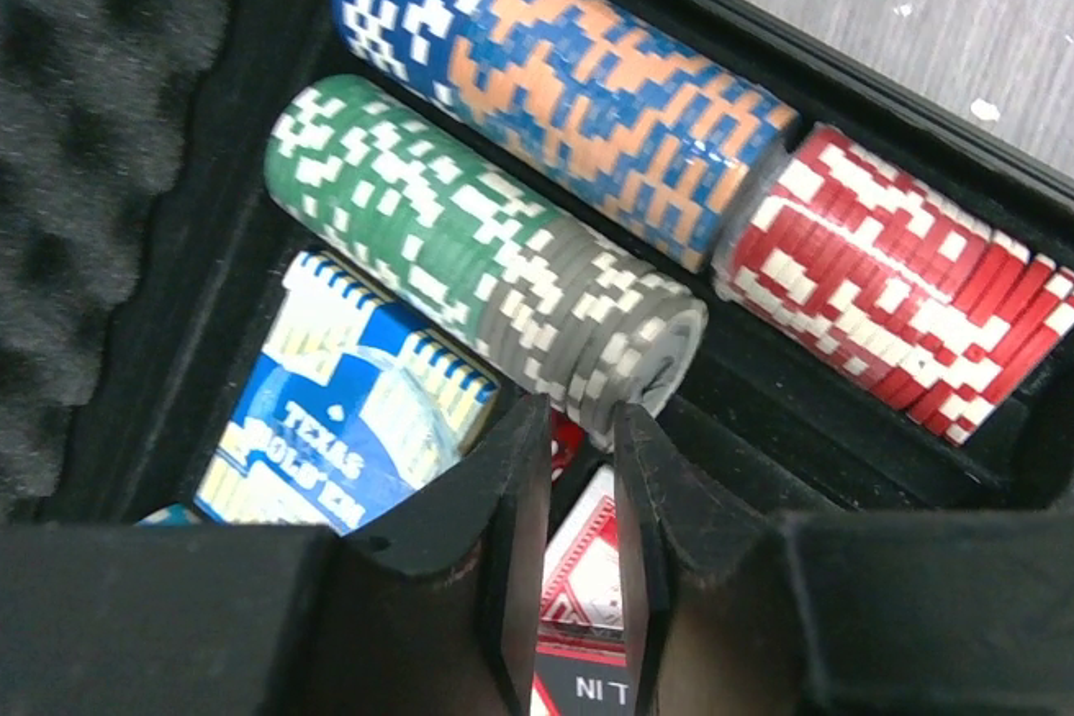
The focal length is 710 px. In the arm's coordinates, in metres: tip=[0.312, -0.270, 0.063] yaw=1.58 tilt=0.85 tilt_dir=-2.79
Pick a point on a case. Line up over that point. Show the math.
Case: pixel (806, 446)
Where the gripper would land: (579, 409)
Gap right in the picture: about 0.044 m
Gap up in the picture: about -0.013 m
Picture right, in the arm's axes = (cos(yaw), sin(yaw)) = (cos(1.58), sin(1.58)) = (-0.009, 1.000)
Picture up, in the arm's axes = (-sin(yaw), cos(yaw)) = (-1.000, -0.009)
Move = gap right * picture right + gap up * picture up = 0.044 * (-0.009, 1.000) + (-0.013) * (-1.000, -0.009) = (0.013, 0.044) m
New position = tip + move = (0.312, -0.270) + (0.013, 0.044) = (0.325, -0.226) m
Length of the move = sqrt(0.013^2 + 0.044^2) = 0.046 m
Lined up before moving (within 0.02 m)? 0.046 >= 0.02, so no
